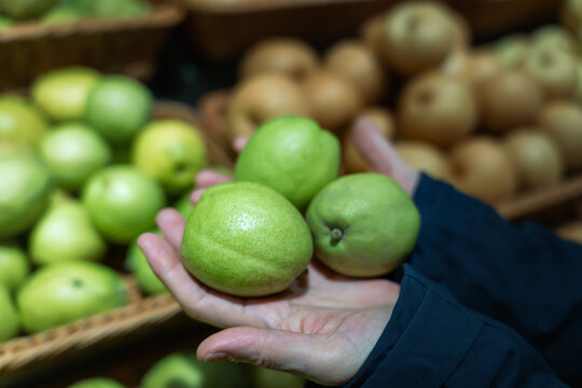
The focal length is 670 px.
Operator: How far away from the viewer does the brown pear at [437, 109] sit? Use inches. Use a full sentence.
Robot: Judging by eye, the brown pear at [437, 109] is 26.8 inches from the camera.
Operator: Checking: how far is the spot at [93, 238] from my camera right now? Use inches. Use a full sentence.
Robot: The range from the camera to the spot at [93, 238] is 21.6 inches.
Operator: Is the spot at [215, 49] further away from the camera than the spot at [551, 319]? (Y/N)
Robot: Y
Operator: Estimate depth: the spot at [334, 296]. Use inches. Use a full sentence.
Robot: Seen from the camera, the spot at [334, 296] lies at a depth of 17.4 inches.
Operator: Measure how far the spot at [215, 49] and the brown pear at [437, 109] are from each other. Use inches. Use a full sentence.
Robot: Measured point to point, the spot at [215, 49] and the brown pear at [437, 109] are 10.0 inches apart.
